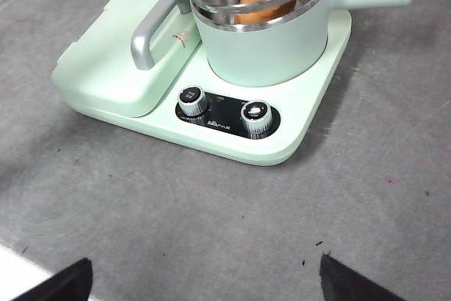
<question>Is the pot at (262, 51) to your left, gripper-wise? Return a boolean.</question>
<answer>False</answer>
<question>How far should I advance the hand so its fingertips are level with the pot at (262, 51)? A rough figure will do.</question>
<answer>0.31 m.</answer>
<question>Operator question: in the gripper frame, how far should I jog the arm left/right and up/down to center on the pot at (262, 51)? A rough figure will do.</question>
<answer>0.06 m right and 0.07 m up.</answer>
